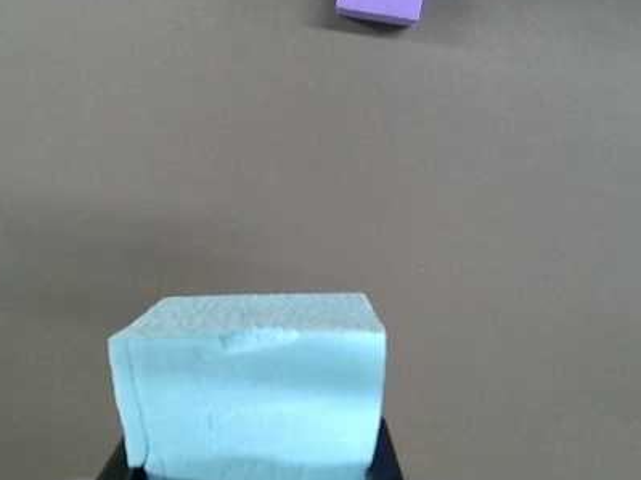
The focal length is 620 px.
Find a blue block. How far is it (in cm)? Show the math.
Pixel: (248, 395)
Edges: (127, 456), (371, 456)
Size in pixels = 371 - 127 = 244 px
Actual size: about 5.4 cm
Distance = focal length * actual size / size in pixels = 620 * 5.4 / 244 = 13.7 cm
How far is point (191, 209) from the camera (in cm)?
56.4
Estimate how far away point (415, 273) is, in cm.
56.0
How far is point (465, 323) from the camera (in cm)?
56.7
